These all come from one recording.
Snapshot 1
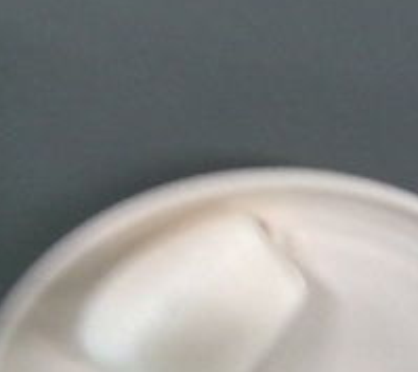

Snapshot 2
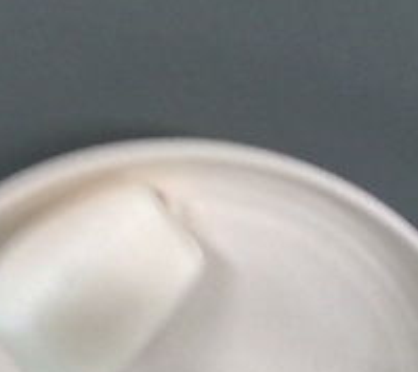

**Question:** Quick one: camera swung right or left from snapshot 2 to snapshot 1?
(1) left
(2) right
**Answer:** (1)

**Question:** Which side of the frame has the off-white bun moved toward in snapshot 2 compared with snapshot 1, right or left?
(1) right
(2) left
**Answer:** (2)

